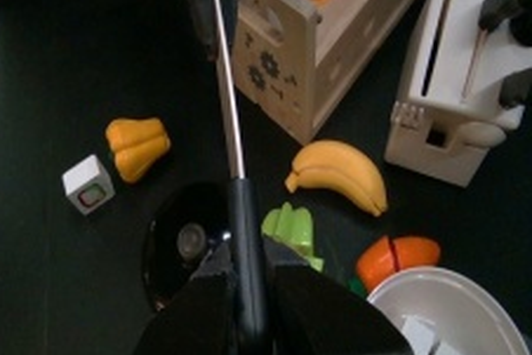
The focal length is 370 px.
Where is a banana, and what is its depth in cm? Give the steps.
Pixel: (337, 168)
Edge pixels: (294, 160), (384, 186)
Size in pixels = √((384 − 294)² + (186 − 160)²) = 94 px
True size ≈ 8.8 cm
Depth = focal length × true size / size in pixels = 370 × 8.8 / 94 = 34.6 cm
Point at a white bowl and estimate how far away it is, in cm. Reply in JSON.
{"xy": [457, 313], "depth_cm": 29.1}
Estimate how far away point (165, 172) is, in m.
0.43
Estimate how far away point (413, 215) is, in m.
0.35
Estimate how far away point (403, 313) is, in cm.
30.7
